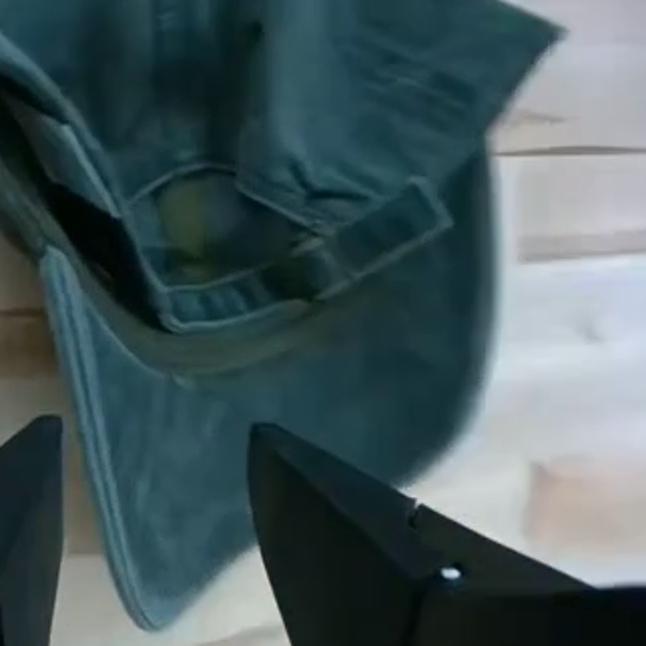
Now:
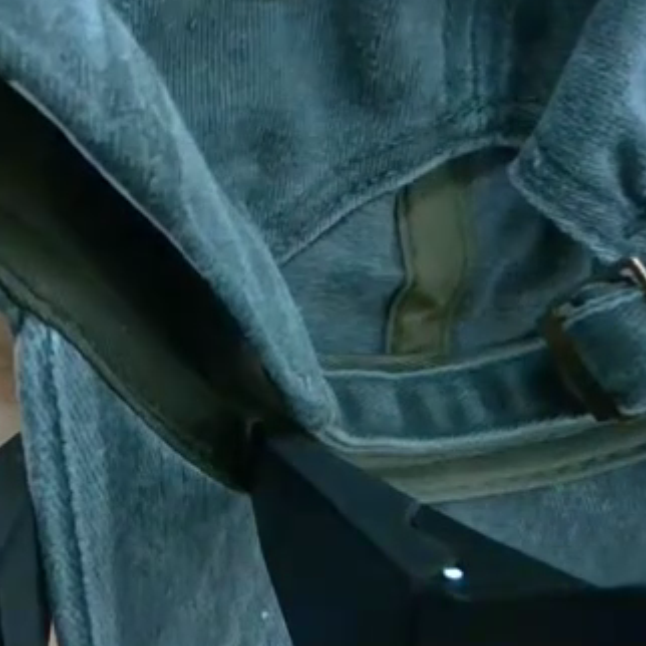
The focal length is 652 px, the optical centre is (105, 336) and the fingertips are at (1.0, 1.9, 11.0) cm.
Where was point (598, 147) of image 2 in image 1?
[280, 164]
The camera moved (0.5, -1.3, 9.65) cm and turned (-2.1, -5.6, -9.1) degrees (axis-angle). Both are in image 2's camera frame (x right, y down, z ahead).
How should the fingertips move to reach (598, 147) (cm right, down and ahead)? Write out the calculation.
Same point in image 1: (280, 164)
Lens distortion: small
With the camera's turn undone = (280, 164) rotated by (2.1, 5.6, 9.1) degrees = (381, 168)
Disparity in x = 381 − 598 = -217 px
Pixels from centre = 381 − 105 = 276 px
Depth = (focal length × move right − pixels from centre × move ahead) ÷ disparity = (652 × 0.5 − 276 × 9.65) ÷ (-217) = (326 − 2663.4) ÷ (-217) = -2337.4 ÷ (-217) = 10.8 cm
Right of the camera = (x − centre x) × depth ÷ focal length = (598 − 105) × 10.8 ÷ 652 = 8.2 cm
Down from the camera = (y − centre y) × depth ÷ focal length = (147 − 336) × 10.8 ÷ 652 = -3.1 cm
From the fingertips = (right, down, depth) − fingertips = (8.2, -3.1, 10.8) − (1.0, 1.9, 11.0) = (7.2, -5.0, -0.2) cm
Between the fingers? no
